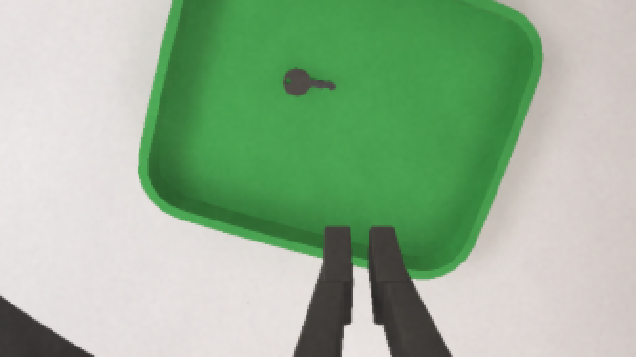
TCP delta to the key at column 302, row 83 (mm): 31 to the left / 28 up / 188 forward
the tray at column 356, row 140 along-axis distance ahead of gripper (mm): 194
